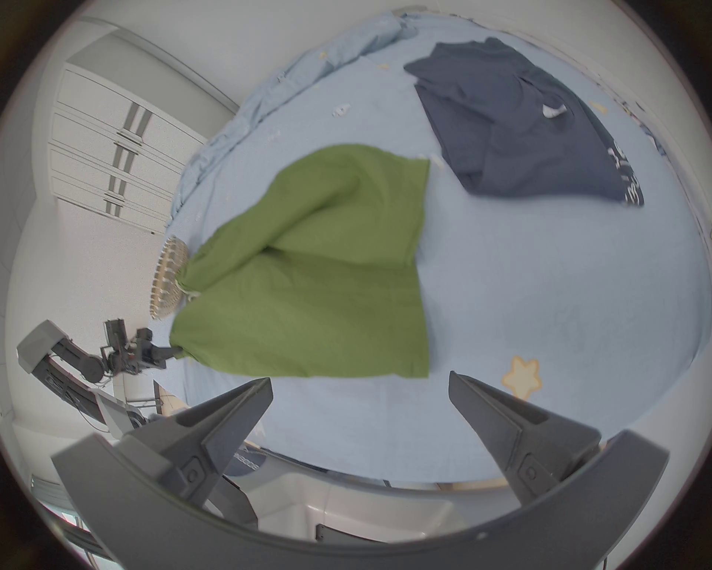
Which would the camera see as farther away: the surface at (x=201, y=183) or the surface at (x=316, y=205)?
Answer: the surface at (x=201, y=183)
I need to know which of the surface at (x=411, y=435) and the surface at (x=320, y=220) is farther from the camera.
Answer: the surface at (x=320, y=220)
distance from camera to the surface at (x=390, y=349), in centimetres?
Answer: 16.0 cm
need distance the surface at (x=421, y=245) to the surface at (x=320, y=220)
Measure in centimetres.
Answer: 11.4 cm
